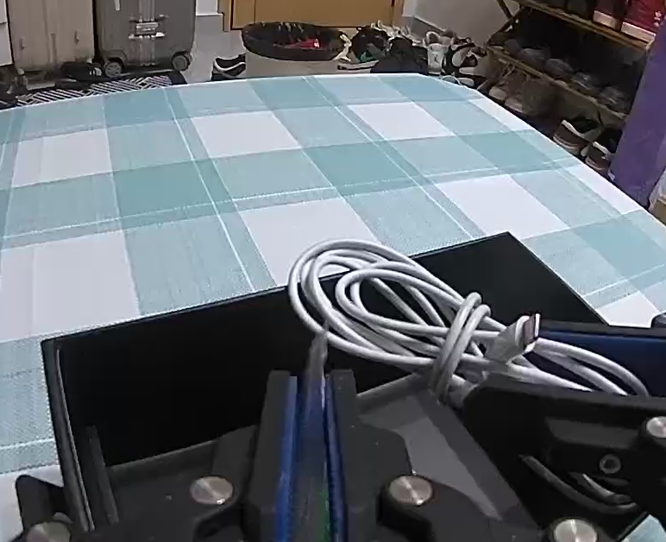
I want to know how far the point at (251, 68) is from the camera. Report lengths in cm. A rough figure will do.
I'd say 119 centimetres.
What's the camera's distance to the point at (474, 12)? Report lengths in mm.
About 2069 millimetres from the camera.
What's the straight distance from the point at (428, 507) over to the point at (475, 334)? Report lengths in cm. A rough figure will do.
8 centimetres or so.
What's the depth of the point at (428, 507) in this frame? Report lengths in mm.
The camera is 74 millimetres from the point at (428, 507).
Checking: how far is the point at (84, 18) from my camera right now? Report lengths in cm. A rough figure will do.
It's 147 centimetres away.
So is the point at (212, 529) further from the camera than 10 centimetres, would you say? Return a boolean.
False
